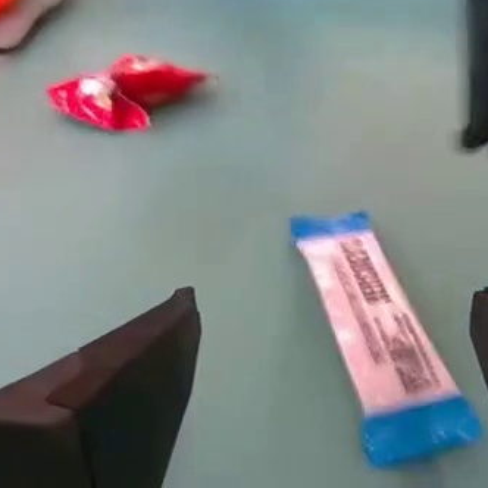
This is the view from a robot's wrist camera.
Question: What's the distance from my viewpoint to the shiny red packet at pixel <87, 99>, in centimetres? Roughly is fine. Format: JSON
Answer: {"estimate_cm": 22}

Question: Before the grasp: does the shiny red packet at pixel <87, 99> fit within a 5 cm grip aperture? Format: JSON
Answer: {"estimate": true}

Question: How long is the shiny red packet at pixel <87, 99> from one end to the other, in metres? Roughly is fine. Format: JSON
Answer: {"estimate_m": 0.04}

